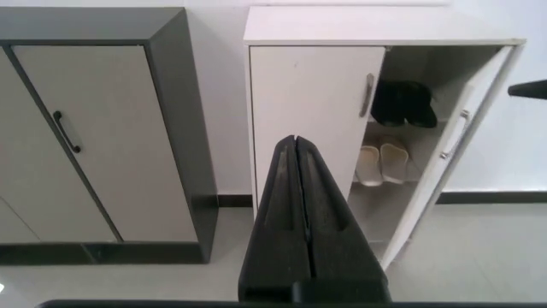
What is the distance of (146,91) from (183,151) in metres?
0.188

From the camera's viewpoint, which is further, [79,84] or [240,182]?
[240,182]

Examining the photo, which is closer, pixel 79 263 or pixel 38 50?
pixel 38 50

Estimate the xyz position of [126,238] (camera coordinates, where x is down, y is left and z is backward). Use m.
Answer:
(0.252, 0.453, -0.899)

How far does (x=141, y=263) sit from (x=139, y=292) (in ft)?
0.322

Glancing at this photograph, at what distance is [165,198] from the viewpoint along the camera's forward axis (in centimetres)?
77.2

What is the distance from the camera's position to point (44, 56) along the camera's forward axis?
1.713ft

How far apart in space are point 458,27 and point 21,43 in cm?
82.4

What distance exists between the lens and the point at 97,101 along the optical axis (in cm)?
57.8

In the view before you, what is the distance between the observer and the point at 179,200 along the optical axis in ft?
2.541

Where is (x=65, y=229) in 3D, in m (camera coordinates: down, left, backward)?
(0.219, 0.629, -0.874)

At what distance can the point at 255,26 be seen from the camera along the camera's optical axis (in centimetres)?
56.5

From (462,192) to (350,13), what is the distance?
0.949 metres

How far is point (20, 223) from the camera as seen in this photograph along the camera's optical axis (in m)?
0.860

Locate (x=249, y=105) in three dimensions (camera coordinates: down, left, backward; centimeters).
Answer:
(-10.7, 4.4, -57.9)

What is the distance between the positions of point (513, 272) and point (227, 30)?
1.241 metres

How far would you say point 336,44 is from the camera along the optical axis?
50.7 centimetres

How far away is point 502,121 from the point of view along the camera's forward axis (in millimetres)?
980

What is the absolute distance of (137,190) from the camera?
750mm

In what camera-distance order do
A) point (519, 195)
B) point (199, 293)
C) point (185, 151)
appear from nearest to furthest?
point (185, 151)
point (199, 293)
point (519, 195)

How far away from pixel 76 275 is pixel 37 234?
0.199 m

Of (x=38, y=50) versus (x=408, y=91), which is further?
(x=408, y=91)

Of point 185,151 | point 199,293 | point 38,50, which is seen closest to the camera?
point 38,50
